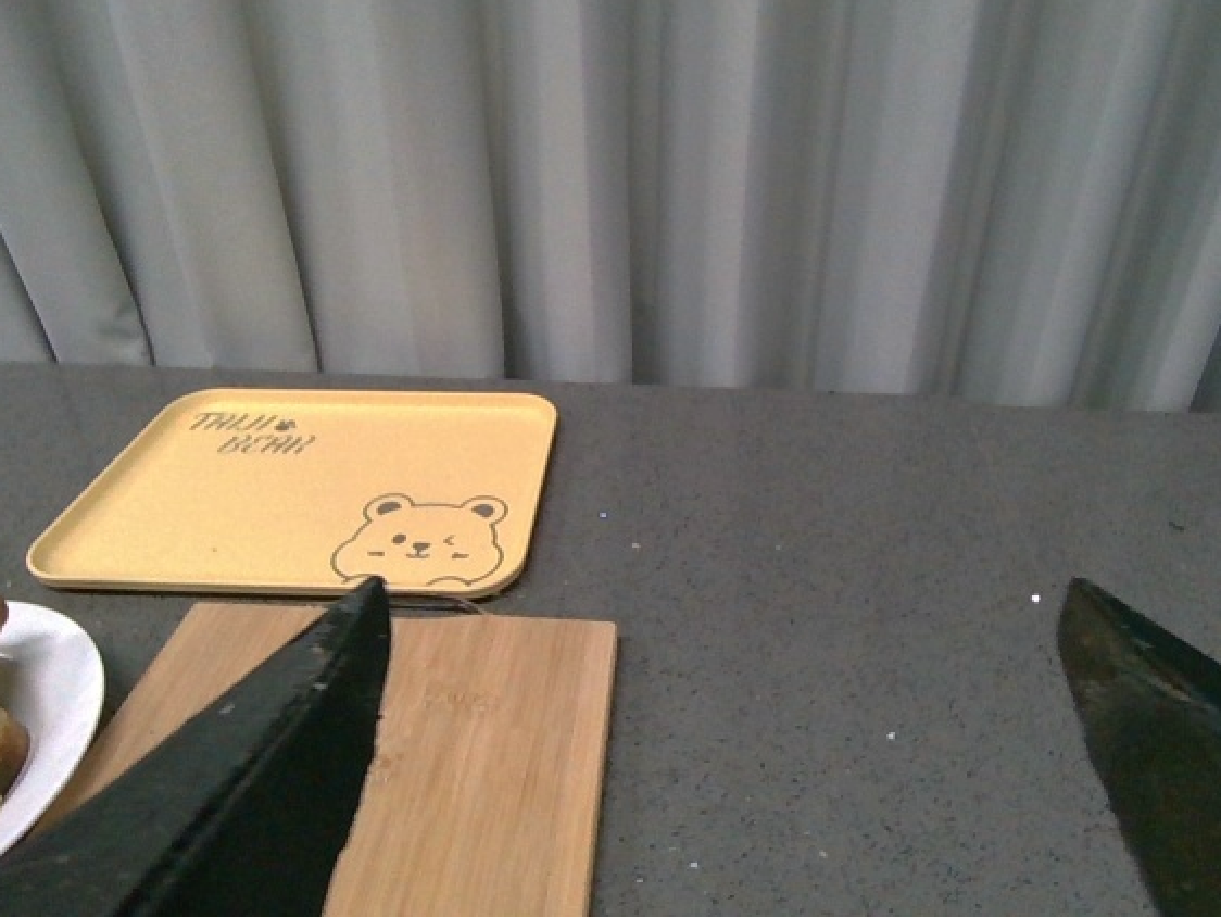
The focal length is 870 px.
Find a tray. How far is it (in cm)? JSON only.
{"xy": [279, 492], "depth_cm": 58.9}
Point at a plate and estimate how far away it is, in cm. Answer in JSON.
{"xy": [42, 672], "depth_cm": 42.9}
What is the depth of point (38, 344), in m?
0.75
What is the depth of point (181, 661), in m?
0.44
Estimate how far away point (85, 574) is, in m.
0.52
